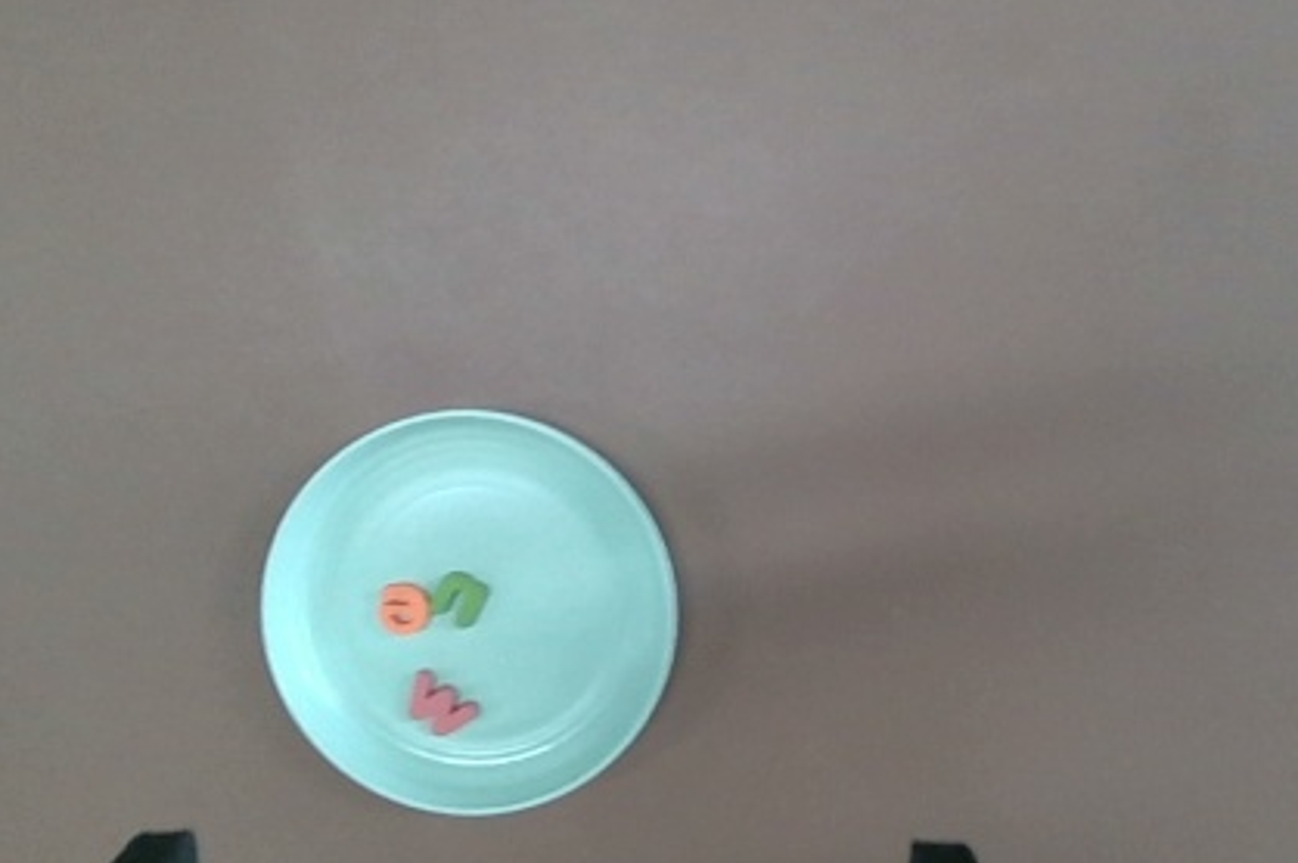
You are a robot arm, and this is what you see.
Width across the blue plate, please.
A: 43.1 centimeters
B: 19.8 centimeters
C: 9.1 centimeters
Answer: B
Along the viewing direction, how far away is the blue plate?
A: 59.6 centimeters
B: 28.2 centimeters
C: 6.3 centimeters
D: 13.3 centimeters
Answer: A
